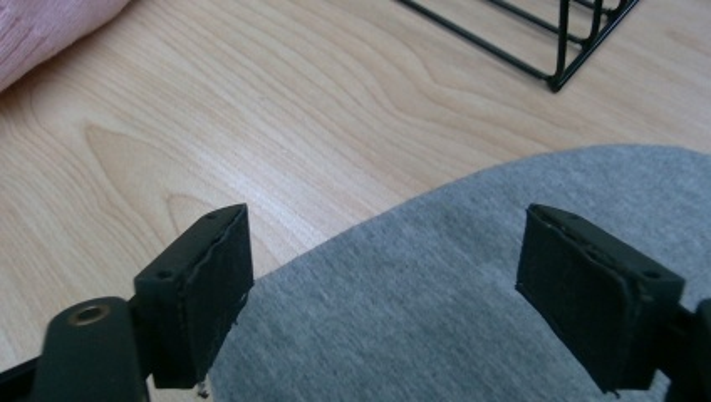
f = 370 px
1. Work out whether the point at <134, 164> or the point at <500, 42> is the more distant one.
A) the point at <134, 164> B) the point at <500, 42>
B)
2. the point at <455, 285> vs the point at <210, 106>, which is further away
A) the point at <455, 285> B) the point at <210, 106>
B)
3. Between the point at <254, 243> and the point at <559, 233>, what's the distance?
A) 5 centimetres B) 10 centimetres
B)
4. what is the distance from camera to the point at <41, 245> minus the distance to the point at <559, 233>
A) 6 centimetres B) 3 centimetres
A)
